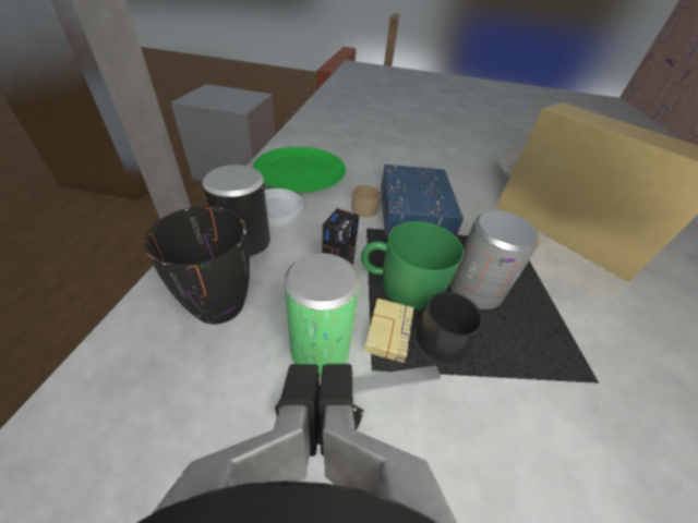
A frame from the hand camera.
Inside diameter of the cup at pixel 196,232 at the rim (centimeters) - 9 cm
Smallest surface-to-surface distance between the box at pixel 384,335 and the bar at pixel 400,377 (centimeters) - 1 cm
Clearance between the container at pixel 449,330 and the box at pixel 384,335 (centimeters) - 1 cm
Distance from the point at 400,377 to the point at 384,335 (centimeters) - 5 cm
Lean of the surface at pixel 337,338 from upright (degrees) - 0°
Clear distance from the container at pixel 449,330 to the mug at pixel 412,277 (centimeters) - 1 cm
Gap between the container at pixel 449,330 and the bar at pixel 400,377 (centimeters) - 1 cm
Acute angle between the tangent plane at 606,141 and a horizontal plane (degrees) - 90°
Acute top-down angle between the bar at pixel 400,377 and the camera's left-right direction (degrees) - 11°
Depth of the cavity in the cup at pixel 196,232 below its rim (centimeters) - 11 cm
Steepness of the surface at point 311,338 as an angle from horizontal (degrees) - 90°
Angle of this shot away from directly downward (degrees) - 46°
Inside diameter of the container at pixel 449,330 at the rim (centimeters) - 5 cm
